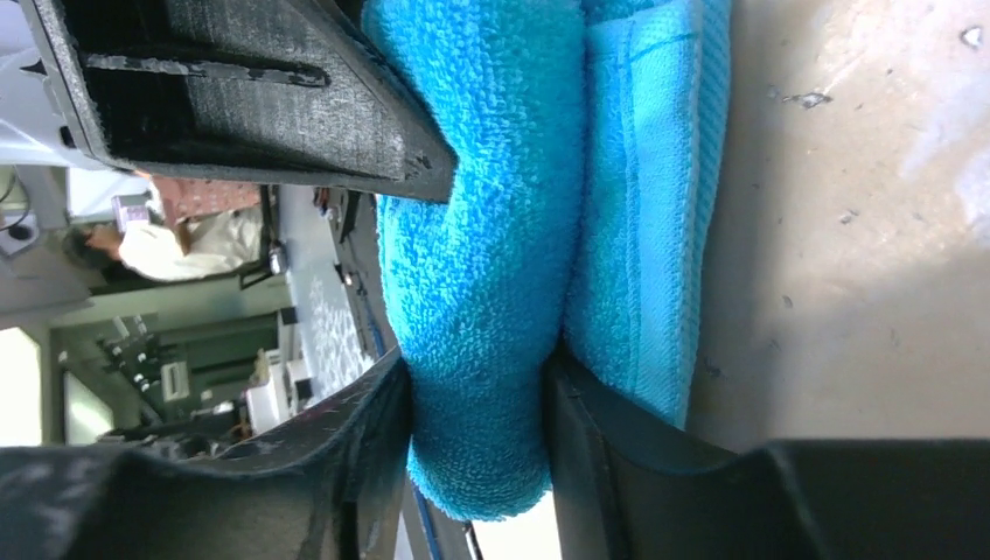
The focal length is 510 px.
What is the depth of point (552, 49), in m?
0.09
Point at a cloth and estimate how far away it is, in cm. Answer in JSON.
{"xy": [224, 233], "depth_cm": 280.3}
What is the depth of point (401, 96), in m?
0.10
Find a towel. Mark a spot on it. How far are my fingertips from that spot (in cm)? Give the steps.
Where the fingertips would meet: at (482, 353), depth ≈ 14.9 cm
Towel: at (475, 257), depth ≈ 10.8 cm
Ahead = object depth − fingertip depth = 10.8 − 14.9 = -4.1 cm
Right of the fingertips ≈ 0.0 cm
Down from the fingertips ≈ -2.6 cm
Total distance = √(ahead² + right² + down²) = √((-4.1)² + 0.0² + (-2.6)²) = 4.9 cm
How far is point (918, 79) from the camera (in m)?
0.07
